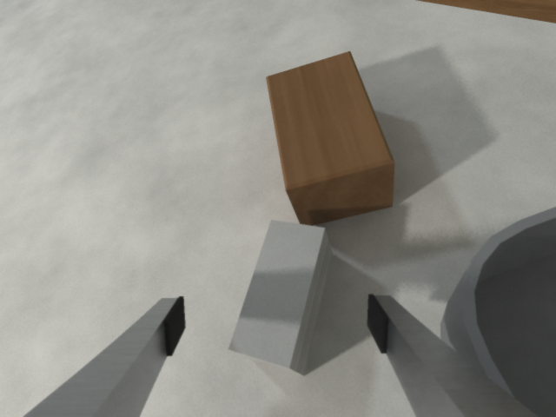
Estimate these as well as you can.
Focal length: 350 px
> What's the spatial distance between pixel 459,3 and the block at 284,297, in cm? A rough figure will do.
roughly 151cm
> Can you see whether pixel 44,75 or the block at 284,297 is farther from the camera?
pixel 44,75
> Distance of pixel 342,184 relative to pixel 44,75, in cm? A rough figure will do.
roughly 33cm
